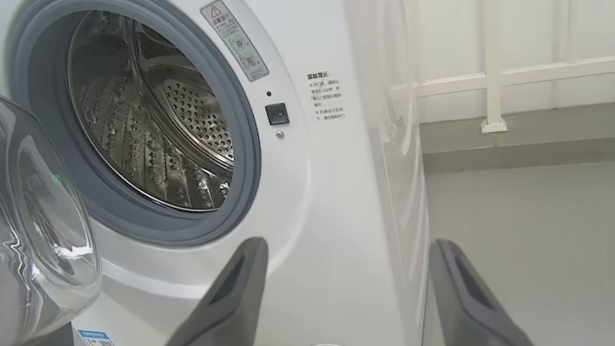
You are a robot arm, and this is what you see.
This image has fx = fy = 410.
Question: Depth-wise, which is further back, the point at (x=501, y=106) or the point at (x=524, y=241)?
Answer: The point at (x=501, y=106).

Question: Distance of the point at (x=66, y=131) from camera < 1 m? Return a boolean.
Answer: True

Question: The point at (x=85, y=65) further away than the point at (x=552, y=222)? Return a boolean.
Answer: False

